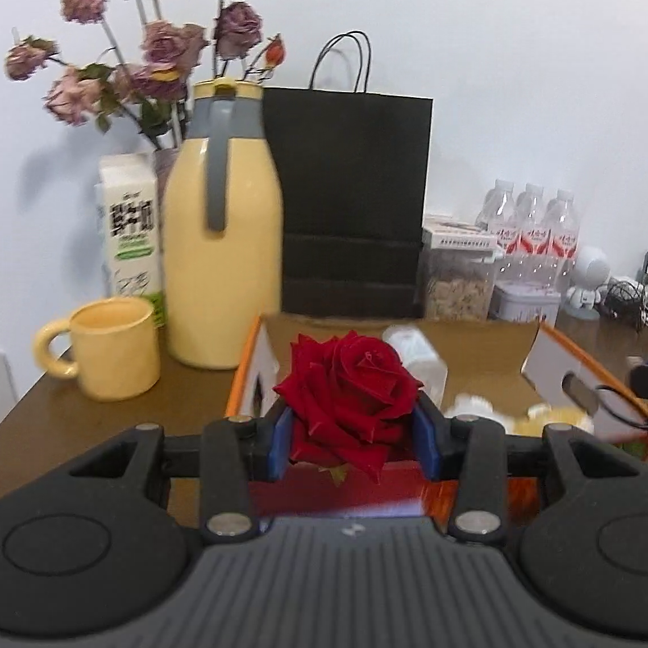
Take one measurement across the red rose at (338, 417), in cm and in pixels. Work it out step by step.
Real size ~ 4.4 cm
Edges: (324, 466), (362, 336)
Apparent size = sqrt((362 - 324)**2 + (466 - 336)**2) = 135 px
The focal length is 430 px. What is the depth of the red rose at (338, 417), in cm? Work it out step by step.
Distance = focal length * real size / apparent size = 430 * 4.4 / 135 = 14.0 cm
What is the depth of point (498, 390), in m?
0.449
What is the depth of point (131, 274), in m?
0.493
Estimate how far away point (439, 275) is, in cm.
59.2
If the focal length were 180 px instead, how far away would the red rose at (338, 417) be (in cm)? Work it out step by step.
Distance = focal length * real size / apparent size = 180 * 4.4 / 135 = 5.9 cm
